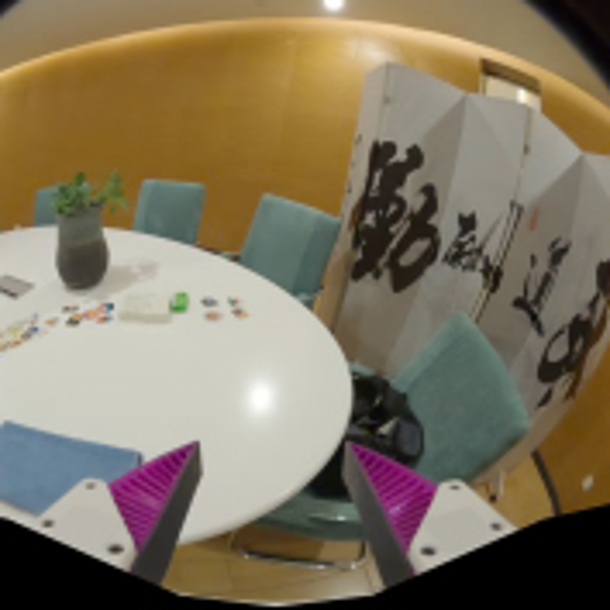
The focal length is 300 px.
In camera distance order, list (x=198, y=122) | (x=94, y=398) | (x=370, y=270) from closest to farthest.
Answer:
(x=94, y=398) → (x=370, y=270) → (x=198, y=122)

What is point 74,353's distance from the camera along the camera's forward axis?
585mm

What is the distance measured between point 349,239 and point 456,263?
0.573 meters

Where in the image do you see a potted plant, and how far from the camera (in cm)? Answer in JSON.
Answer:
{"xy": [84, 236], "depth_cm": 74.8}

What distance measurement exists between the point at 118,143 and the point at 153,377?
9.820 ft

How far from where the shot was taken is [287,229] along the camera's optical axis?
146.6 centimetres

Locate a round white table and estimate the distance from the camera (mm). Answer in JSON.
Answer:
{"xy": [167, 380], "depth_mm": 602}

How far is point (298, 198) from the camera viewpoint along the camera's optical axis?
268.2cm

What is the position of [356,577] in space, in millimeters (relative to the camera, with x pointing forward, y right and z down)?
(850, 259, 1123)

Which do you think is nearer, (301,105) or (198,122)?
(301,105)

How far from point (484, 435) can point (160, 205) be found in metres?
1.937

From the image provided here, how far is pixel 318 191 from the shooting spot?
8.587 ft

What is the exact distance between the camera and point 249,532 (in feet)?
3.065

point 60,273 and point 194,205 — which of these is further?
point 194,205

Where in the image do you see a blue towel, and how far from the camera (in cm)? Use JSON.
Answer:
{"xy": [53, 466], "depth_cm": 32.4}

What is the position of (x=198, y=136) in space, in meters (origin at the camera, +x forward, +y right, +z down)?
(2.500, -0.995, -1.699)

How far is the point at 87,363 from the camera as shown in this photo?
57.2 centimetres

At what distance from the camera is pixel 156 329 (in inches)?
29.43

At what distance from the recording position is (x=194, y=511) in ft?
1.224

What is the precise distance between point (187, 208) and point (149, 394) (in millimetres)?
1376
